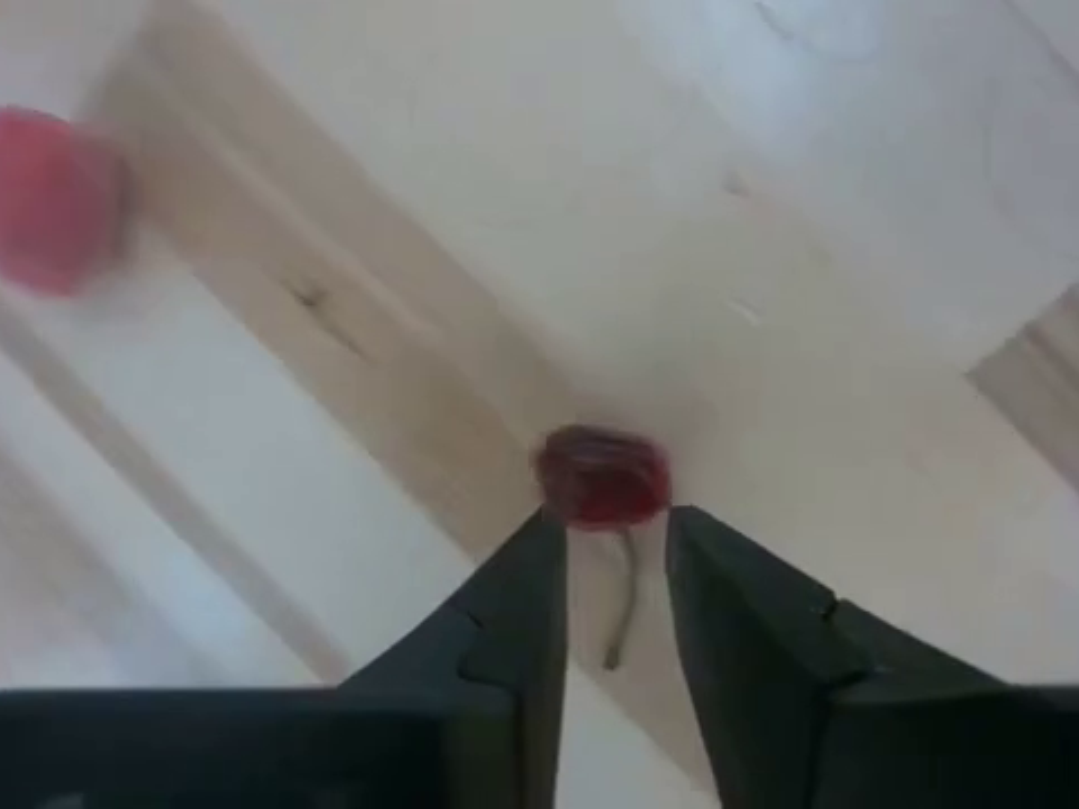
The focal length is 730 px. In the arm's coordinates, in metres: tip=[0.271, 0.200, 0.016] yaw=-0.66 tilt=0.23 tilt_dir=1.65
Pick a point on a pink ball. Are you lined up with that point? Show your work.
Pink ball: at (10, 183)
Where the gripper would land: (626, 495)
Offset right in the image ~ -0.101 m
Offset up in the image ~ 0.052 m
Image right, in the arm's axes = (cos(yaw), sin(yaw)) = (cos(-0.66), sin(-0.66)) = (0.790, -0.613)
Image up, in the arm's axes = (-sin(yaw), cos(yaw)) = (0.613, 0.790)
Move = offset right * image right + offset up * image up = -0.101 * (0.790, -0.613) + 0.052 * (0.613, 0.790) = (-0.048, 0.103) m
Target = tip + move = (0.271, 0.200) + (-0.048, 0.103) = (0.223, 0.303) m
Length of the move = sqrt((-0.048)**2 + 0.103**2) = 0.114 m
Lined up (within 0.02 m)? 0.114 >= 0.02, so no
